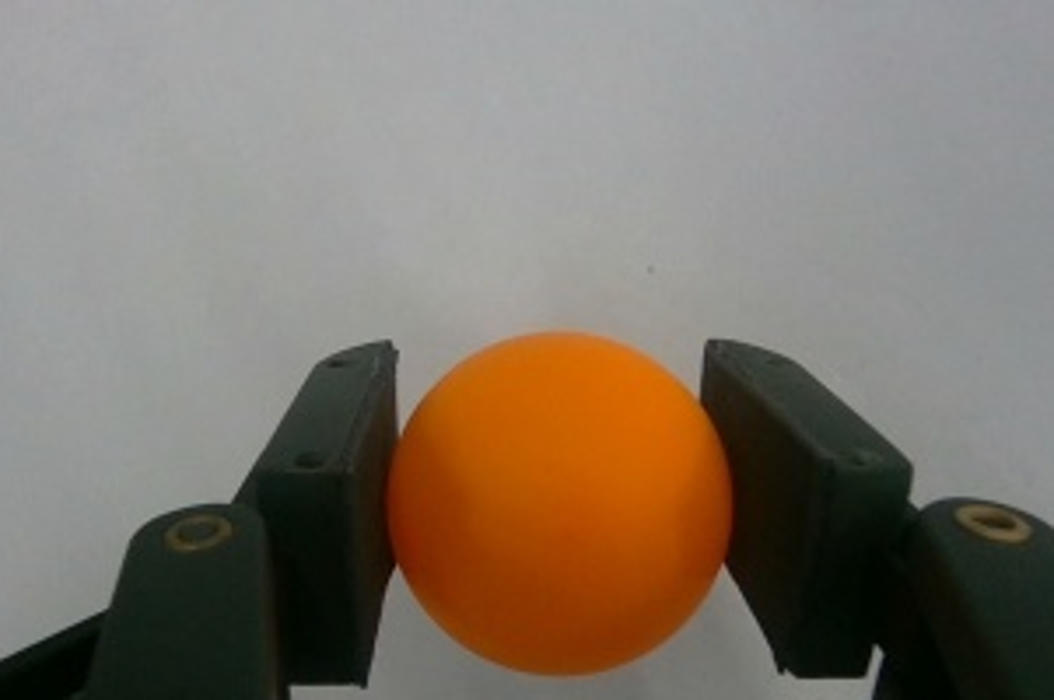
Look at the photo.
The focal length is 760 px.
Can the hand, opened 1.9 cm, get around the orange ball? -> no
What's the camera depth reading for the orange ball? -> roughly 8.7 cm
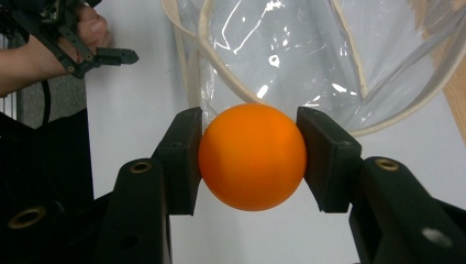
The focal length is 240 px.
What's the camera depth reading for the bag near <355, 58>? -> roughly 33.0 cm
